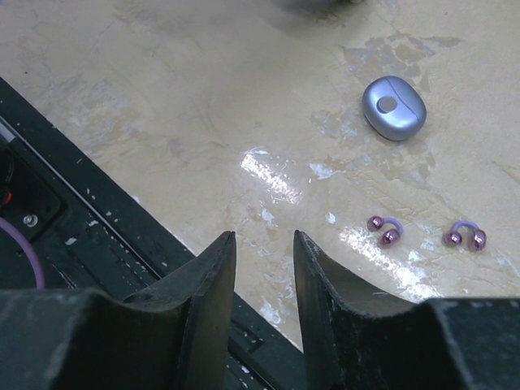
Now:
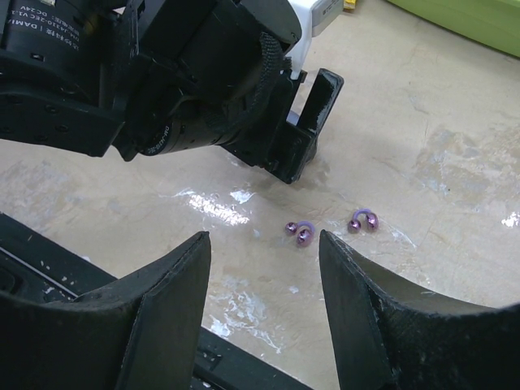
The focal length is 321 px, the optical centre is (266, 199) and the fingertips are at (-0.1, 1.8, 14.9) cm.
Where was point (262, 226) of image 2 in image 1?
[339, 211]
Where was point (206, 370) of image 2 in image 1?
[246, 352]
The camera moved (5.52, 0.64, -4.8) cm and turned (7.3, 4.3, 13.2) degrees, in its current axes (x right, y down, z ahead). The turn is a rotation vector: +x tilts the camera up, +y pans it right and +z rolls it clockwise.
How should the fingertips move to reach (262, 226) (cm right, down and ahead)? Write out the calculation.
Match in image 1: (339, 211)
Lens distortion: small
With the camera's turn undone = (339, 211) rotated by (-7.3, -4.3, -13.2) degrees = (320, 237)
Shift in x = 320 - 262 = 58 px
Pixels from centre = 320 - 266 = 54 px
Depth = (focal length * move right - pixels from centre * move ahead) / shift = (321 * 5.52 - 54 * (-4.8)) / 58 = (1771.92 - (-259.2)) / 58 = 2031.12 / 58 = 35.0 cm
Right of the camera = (x - centre x) * depth / focal length = (262 - 266) * 35.0 / 321 = -0.4 cm
Down from the camera = (y - centre y) * depth / focal length = (226 - 199) * 35.0 / 321 = 2.9 cm
Offset = (right, down, depth) - fingertips = (-0.4, 2.9, 35.0) - (-0.1, 1.8, 14.9) = (-0.3, 1.1, 20.1) cm
Between the fingers? no
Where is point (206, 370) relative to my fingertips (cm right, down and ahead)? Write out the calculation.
Match in image 1: (246, 352)
Lens distortion: small
With the camera's turn undone = (246, 352) rotated by (-7.3, -4.3, -13.2) degrees = (263, 410)
Shift in x = 263 - 206 = 57 px
Pixels from centre = 263 - 266 = -3 px
Depth = (focal length * move right - pixels from centre * move ahead) / shift = (321 * 5.52 - (-3) * (-4.8)) / 57 = (1771.92 - 14.4) / 57 = 1757.52 / 57 = 30.8 cm
Right of the camera ≈ -5.8 cm
Down from the camera ≈ 16.6 cm
Offset = (right, down, depth) - fingertips = (-5.8, 16.6, 30.8) - (-0.1, 1.8, 14.9) = (-5.7, 14.8, 15.9) cm
Between the fingers? no
